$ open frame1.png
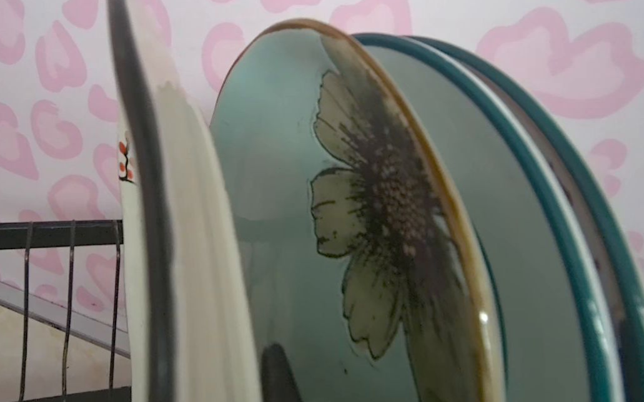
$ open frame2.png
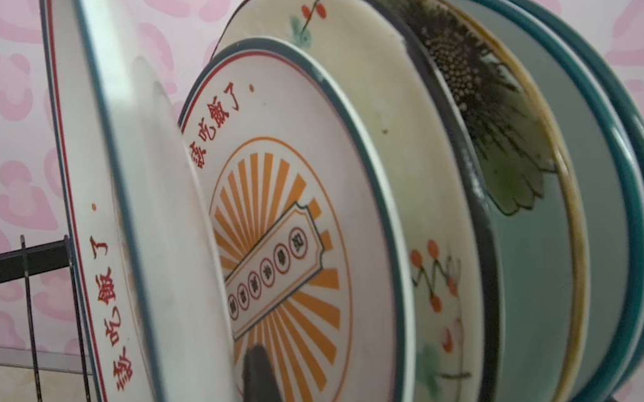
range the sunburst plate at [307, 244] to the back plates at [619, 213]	4 in
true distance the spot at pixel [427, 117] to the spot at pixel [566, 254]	2 in
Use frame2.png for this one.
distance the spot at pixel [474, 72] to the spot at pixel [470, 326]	3 in
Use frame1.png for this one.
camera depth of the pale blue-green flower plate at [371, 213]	5 in
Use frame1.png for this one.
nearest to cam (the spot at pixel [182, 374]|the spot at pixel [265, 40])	The spot at pixel [182, 374]
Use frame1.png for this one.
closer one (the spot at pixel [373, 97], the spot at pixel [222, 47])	The spot at pixel [373, 97]
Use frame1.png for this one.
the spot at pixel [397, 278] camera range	5 in
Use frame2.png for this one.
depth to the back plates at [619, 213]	6 in
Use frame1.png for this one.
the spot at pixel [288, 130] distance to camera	7 in
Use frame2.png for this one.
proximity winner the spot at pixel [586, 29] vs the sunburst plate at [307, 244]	The sunburst plate at [307, 244]
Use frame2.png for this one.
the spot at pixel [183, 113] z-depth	9 in
